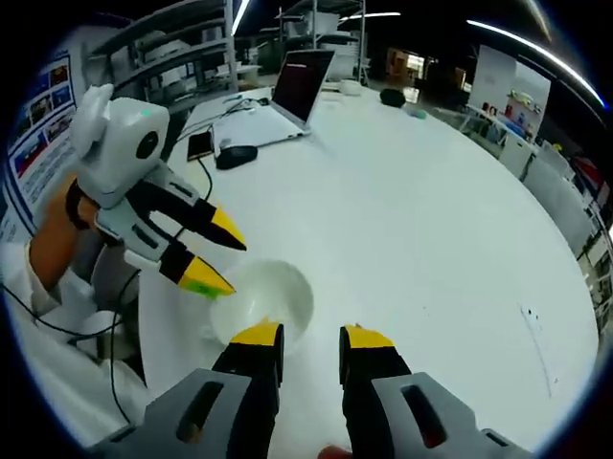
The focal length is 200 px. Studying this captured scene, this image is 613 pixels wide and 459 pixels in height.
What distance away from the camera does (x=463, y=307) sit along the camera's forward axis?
0.21m

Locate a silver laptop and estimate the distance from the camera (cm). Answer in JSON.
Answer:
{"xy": [283, 96], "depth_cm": 58.3}

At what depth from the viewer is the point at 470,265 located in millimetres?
252

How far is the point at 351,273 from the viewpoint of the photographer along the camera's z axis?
252 mm

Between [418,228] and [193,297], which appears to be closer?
[193,297]

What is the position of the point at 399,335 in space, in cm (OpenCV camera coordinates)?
(10.3, 12.2, 19.7)

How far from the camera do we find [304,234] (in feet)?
0.96

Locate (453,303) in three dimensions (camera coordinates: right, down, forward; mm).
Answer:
(197, 101, 216)

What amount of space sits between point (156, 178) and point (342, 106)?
806 millimetres

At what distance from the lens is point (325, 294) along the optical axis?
235 millimetres

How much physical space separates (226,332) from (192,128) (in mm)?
806

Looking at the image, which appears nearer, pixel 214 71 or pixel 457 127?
pixel 457 127

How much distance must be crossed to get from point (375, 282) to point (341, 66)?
246.3 centimetres

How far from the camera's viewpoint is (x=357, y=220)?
1.023ft

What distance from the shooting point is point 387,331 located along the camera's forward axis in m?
0.20

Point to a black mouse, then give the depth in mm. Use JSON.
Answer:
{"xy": [235, 154], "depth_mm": 403}

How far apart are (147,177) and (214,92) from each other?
2117mm

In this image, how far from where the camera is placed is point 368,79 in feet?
12.49
